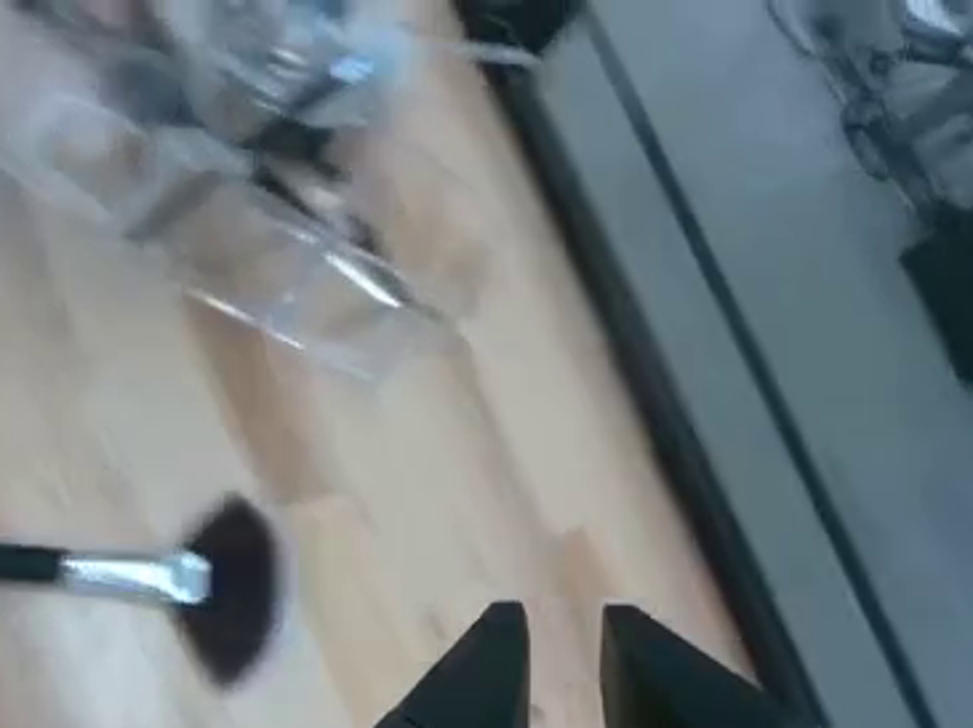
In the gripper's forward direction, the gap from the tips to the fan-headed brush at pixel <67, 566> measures 16.9 centimetres.
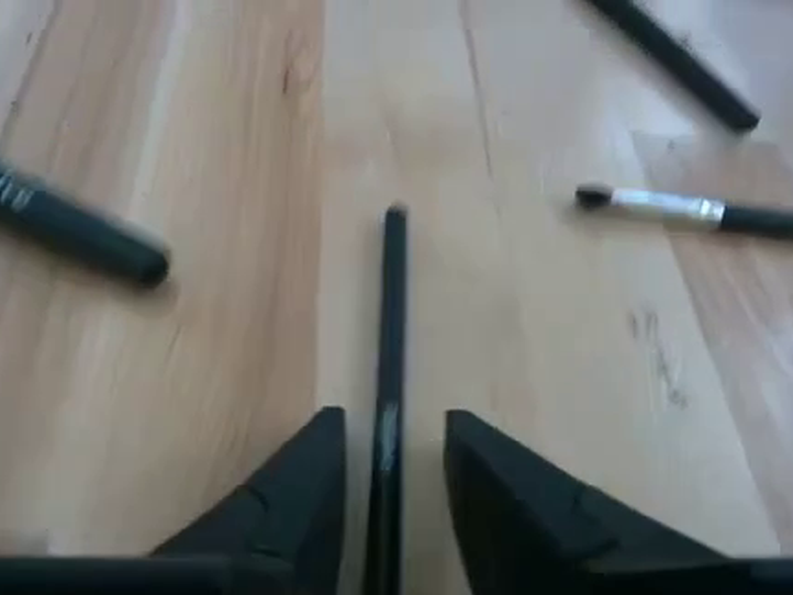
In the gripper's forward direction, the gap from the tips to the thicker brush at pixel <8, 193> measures 1.9 centimetres.
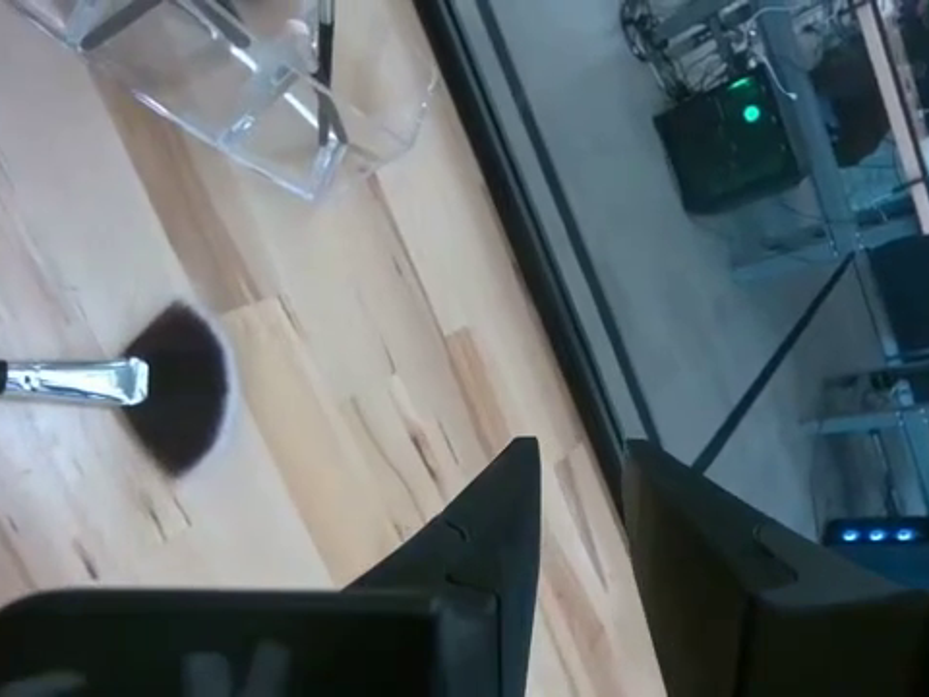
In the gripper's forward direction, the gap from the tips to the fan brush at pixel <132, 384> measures 13.0 centimetres.
